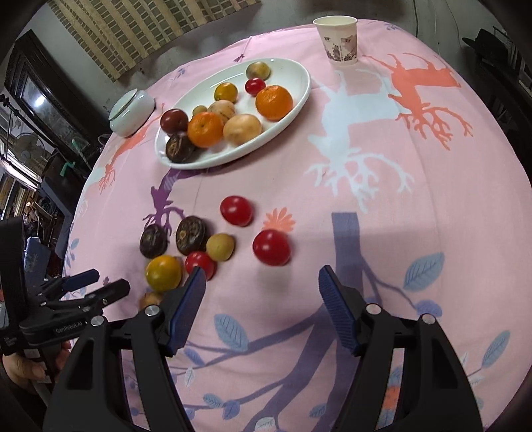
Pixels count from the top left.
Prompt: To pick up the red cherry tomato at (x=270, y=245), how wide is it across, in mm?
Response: about 30 mm

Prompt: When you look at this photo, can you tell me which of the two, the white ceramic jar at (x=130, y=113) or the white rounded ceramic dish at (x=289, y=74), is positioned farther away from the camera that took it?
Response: the white ceramic jar

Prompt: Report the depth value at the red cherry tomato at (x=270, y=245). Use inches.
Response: about 6.4 in

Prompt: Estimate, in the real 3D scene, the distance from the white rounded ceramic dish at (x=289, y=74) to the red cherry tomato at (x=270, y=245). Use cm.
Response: about 27.3 cm

